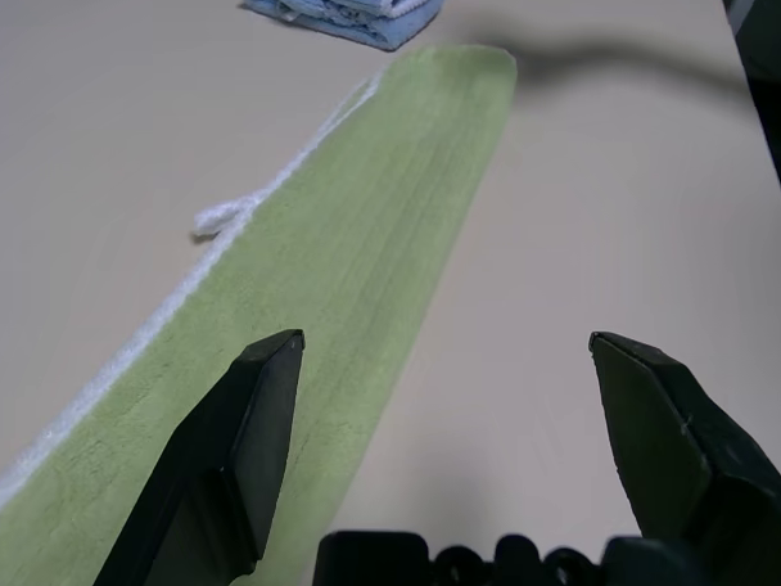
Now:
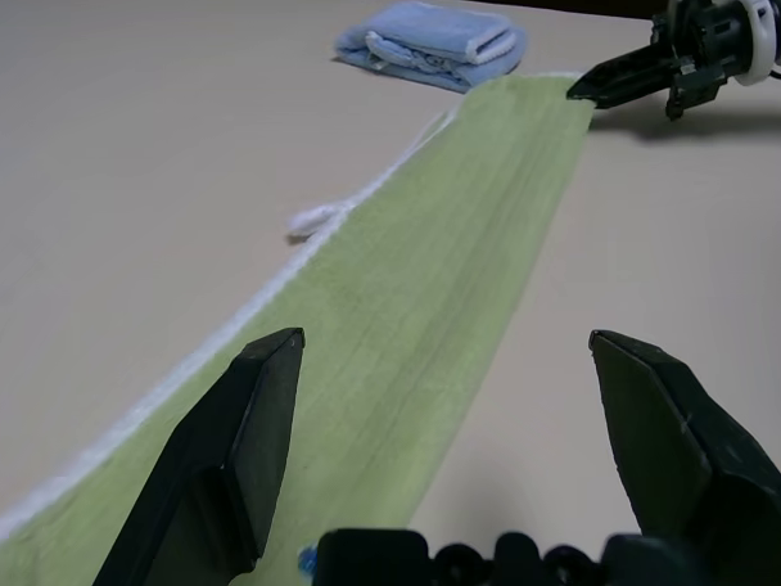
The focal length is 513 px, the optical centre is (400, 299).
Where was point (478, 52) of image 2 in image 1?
[394, 4]
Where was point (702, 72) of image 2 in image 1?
moved
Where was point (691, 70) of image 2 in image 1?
moved
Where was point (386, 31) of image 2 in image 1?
out of view
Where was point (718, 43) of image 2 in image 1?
moved
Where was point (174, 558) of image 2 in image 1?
on the gripper
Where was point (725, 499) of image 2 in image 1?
on the gripper
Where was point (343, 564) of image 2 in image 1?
on the gripper
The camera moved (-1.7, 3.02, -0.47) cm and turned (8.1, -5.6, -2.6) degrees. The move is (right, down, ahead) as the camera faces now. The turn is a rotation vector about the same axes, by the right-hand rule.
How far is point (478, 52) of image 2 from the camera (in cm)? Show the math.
In image 1: (394, 4)
Lens distortion: small
Corrected for the turn = (394, 4) rotated by (-8.1, 5.6, 2.6) degrees = (454, 94)
Parallax in y = 94 - 52 = 42 px
Pixels from centre = 94 - 299 = -205 px
Depth = (focal length × move down - pixels from centre × move ahead) / parallax = (513 × 3.02 - (-205) × (-0.47)) / 42 = (1549.26 - 96.35) / 42 = 1452.91 / 42 = 34.6 cm
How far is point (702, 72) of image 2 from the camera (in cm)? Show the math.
In image 1: it moved, so can't triangulate
Estimated depth ≈ 29.4 cm
